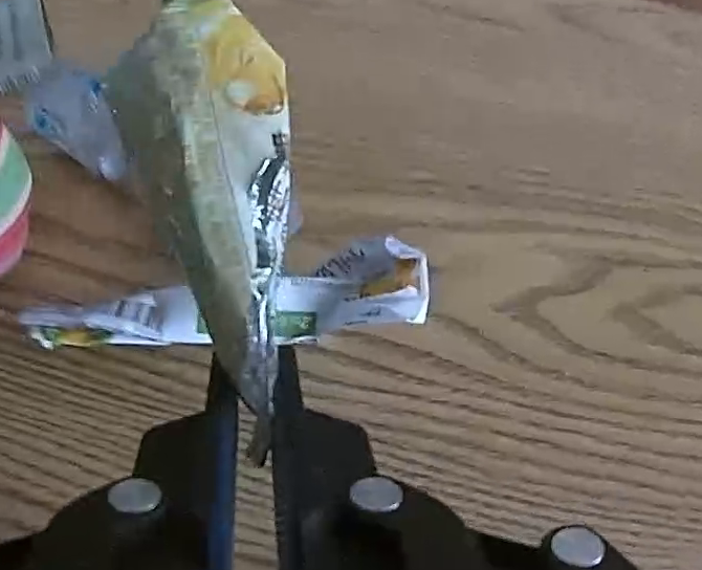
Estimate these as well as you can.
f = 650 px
<question>distance from the surface at <42, 566> to the surface at <48, 360> (centimetres)? Digits only.</question>
<answer>11.6</answer>
<question>Between the surface at <698, 99> and the surface at <170, 44>, what's the distance (centimetres)? Digits only.</question>
<answer>24.7</answer>
<question>What is the distance between the camera and the surface at <698, 99> (centimetres)? Digits only.</question>
<answer>25.5</answer>
<question>How far away does the surface at <42, 566> sit from the point where this was shot (centimetres)? Digits only.</question>
<answer>6.2</answer>
